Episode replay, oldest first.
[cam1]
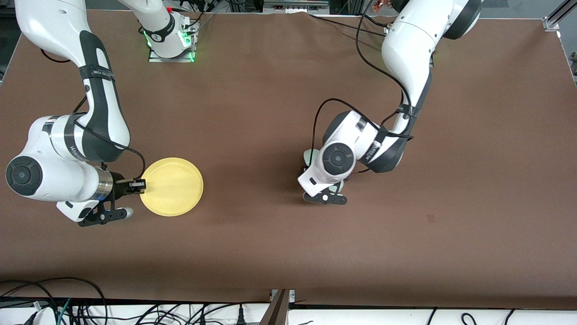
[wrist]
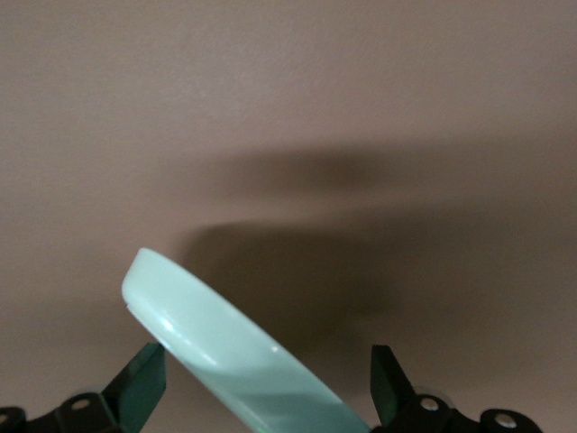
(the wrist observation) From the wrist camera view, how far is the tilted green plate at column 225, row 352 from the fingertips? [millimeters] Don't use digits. fifty-six millimetres
